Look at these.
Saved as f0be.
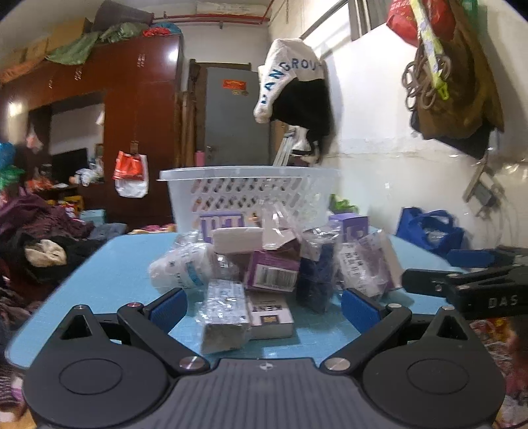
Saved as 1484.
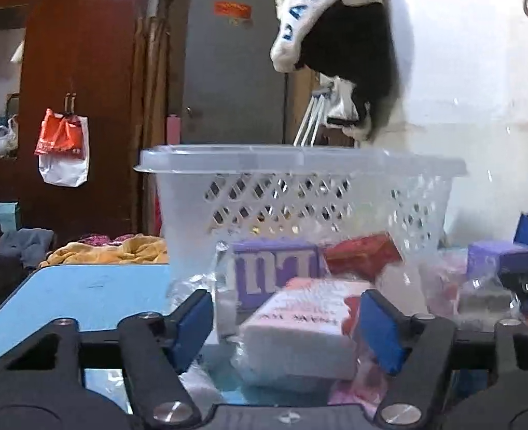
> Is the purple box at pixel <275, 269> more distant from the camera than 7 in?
yes
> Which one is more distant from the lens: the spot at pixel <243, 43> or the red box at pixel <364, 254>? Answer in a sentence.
The spot at pixel <243, 43> is deeper.
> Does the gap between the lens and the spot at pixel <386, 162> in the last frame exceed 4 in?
yes
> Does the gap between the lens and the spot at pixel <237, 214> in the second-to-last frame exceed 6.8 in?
yes
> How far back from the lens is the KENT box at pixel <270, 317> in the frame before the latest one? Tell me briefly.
Depth: 7.6 in.
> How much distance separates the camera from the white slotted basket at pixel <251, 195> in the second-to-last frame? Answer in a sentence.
It's roughly 13.8 in from the lens.
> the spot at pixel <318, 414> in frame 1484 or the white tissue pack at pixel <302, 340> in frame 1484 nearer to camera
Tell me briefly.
The spot at pixel <318, 414> in frame 1484, it seems.
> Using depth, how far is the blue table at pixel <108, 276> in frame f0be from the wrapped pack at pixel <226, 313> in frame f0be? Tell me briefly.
About 8.3 in.
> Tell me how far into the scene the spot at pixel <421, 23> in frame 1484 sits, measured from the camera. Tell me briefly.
Roughly 45.6 in.
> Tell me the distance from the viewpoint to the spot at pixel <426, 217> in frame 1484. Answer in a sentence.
I'd say 12.5 in.
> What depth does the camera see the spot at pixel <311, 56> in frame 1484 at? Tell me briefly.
Depth: 50.5 in.
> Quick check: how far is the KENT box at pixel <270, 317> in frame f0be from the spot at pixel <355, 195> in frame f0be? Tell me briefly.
About 45.9 in apart.
